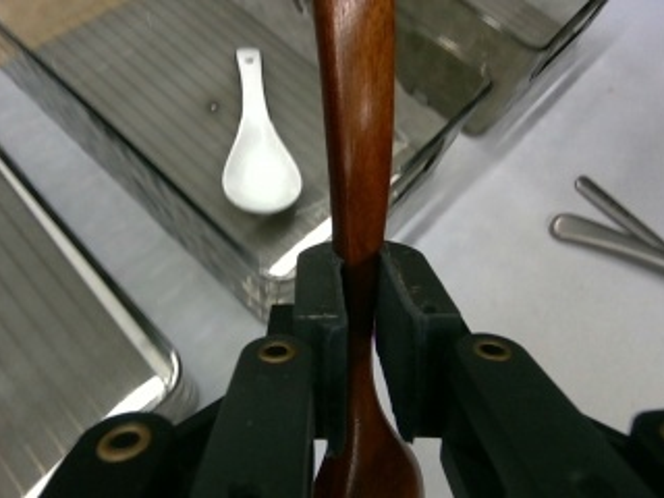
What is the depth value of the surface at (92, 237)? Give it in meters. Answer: 0.24
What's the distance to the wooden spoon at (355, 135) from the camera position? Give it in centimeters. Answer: 8
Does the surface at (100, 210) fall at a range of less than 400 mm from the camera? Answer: Yes
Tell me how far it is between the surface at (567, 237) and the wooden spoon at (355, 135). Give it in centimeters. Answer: 25
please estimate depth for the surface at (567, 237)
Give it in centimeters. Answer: 28
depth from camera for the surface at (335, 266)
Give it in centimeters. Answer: 8
